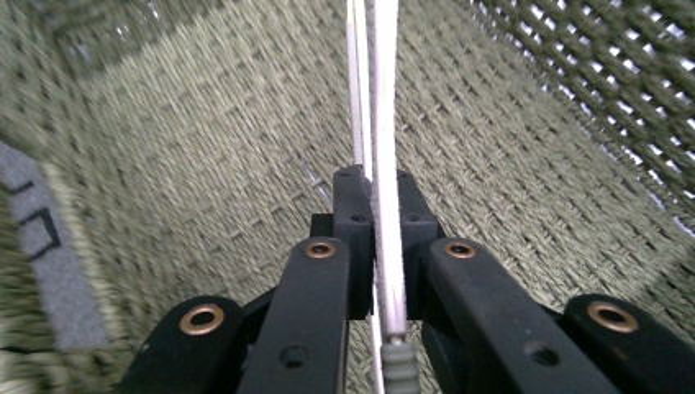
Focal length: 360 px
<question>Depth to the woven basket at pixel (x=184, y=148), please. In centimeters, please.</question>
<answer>21.5 cm</answer>
